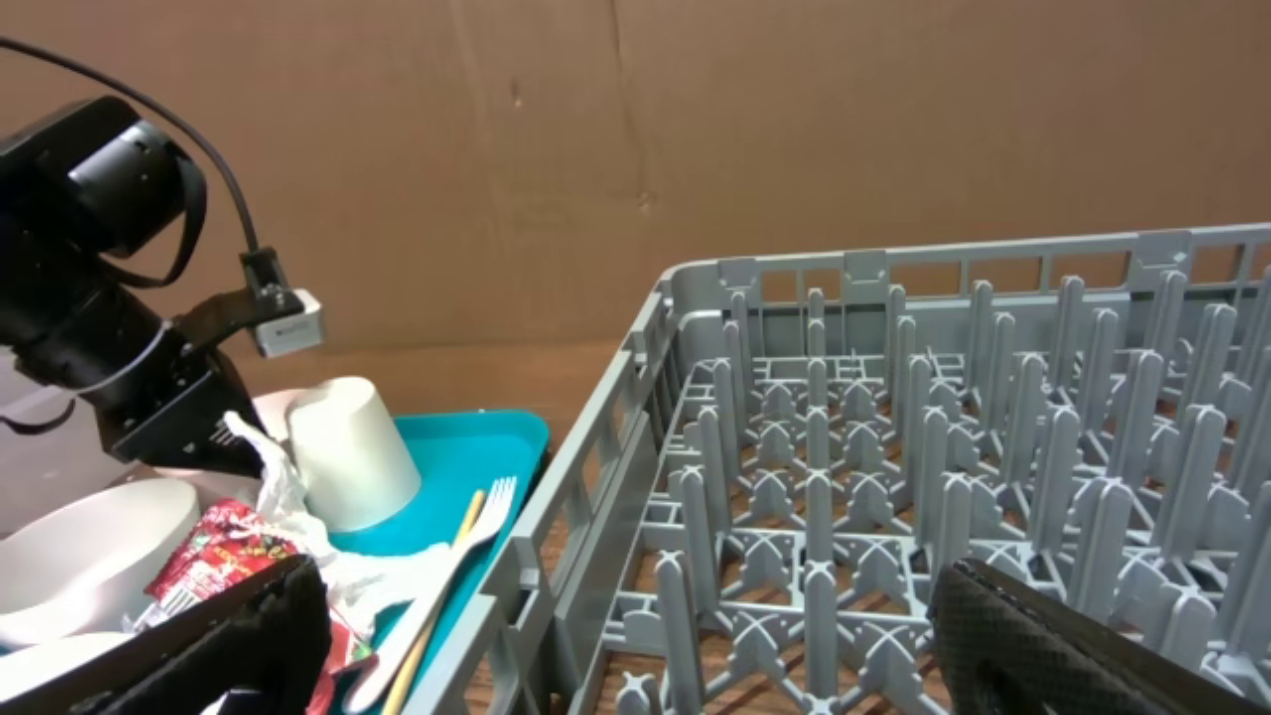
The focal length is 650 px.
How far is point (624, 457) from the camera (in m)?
0.33
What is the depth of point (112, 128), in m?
0.33
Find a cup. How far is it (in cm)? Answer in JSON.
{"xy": [350, 453], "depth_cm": 40.6}
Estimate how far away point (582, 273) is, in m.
0.63
